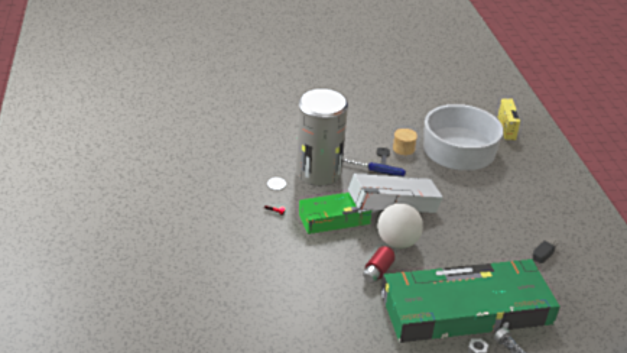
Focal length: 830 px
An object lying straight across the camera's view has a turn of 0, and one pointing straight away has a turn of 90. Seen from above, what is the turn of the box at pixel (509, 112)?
90°

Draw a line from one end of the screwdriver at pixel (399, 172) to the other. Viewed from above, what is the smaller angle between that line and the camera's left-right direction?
16°

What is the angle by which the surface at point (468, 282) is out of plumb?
90°

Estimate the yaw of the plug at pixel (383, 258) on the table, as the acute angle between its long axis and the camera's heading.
28°

